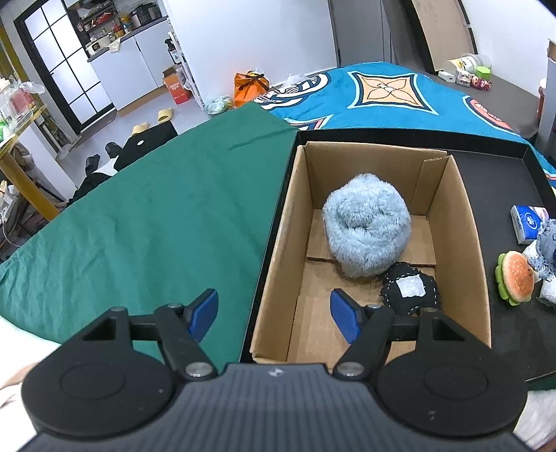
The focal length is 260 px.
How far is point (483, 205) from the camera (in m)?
0.254
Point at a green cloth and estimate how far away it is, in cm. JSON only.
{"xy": [138, 222], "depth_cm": 39.6}
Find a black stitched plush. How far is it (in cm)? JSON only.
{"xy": [410, 294], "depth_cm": 19.4}
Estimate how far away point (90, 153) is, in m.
1.856
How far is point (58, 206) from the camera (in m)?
1.163
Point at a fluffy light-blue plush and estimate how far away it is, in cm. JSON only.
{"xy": [366, 231], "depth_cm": 20.5}
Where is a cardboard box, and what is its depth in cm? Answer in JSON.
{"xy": [476, 250], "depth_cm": 14.1}
